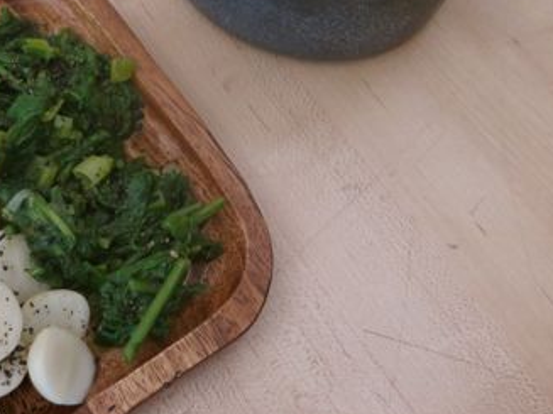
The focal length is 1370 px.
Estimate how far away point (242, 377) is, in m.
0.50
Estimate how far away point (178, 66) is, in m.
0.56
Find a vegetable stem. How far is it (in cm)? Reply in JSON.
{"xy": [156, 308], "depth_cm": 48.2}
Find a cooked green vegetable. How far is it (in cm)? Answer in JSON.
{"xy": [53, 163], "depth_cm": 51.2}
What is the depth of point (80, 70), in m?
0.53
